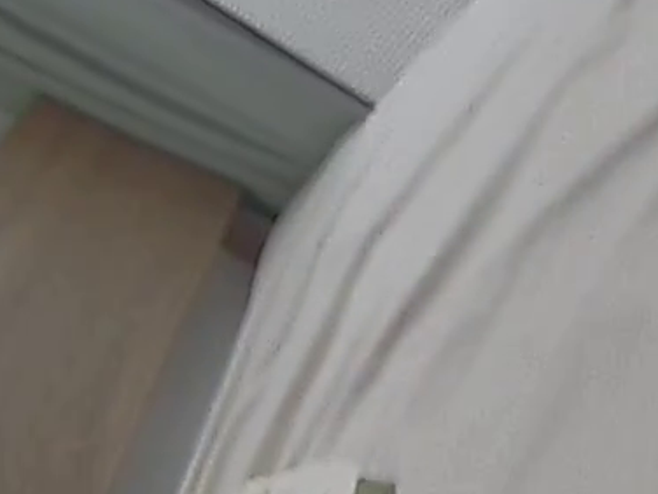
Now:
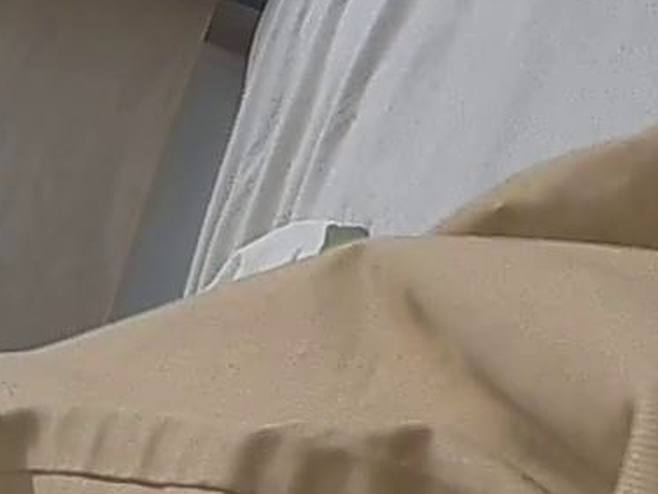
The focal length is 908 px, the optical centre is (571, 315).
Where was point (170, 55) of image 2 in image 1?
[184, 258]
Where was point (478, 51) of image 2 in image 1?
[515, 352]
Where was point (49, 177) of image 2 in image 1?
[60, 359]
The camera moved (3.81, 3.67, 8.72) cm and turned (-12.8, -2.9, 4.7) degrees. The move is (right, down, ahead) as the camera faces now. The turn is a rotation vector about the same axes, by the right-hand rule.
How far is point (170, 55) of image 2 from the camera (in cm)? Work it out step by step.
Match in image 1: (184, 258)
Lens distortion: too large to triangulate
Depth: about 126.9 cm
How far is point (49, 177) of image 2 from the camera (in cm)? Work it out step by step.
Match in image 1: (60, 359)
Lens distortion: too large to triangulate
Depth: about 109.3 cm
